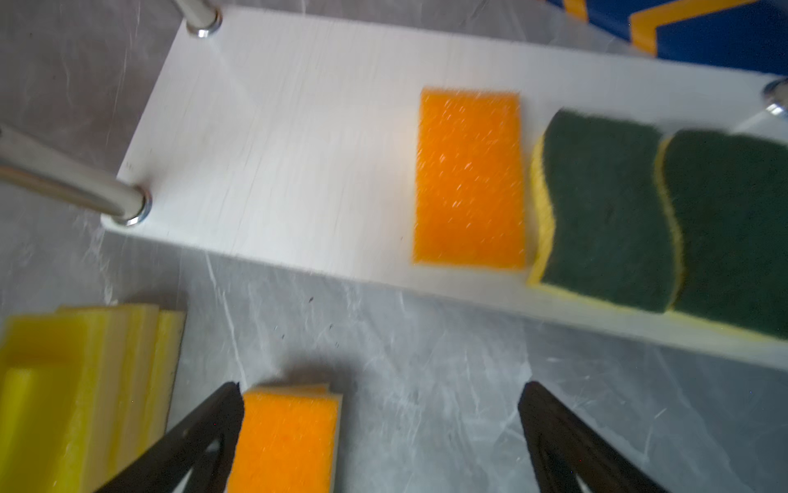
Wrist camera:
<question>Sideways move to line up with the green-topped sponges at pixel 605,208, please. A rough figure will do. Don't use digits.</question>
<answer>Right: one hundred thirty-one millimetres.</answer>
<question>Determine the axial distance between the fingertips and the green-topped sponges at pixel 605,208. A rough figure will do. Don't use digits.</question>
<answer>Ninety-five millimetres.</answer>
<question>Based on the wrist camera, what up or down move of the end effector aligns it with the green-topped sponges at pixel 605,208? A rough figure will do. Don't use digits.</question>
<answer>Up: thirty millimetres.</answer>
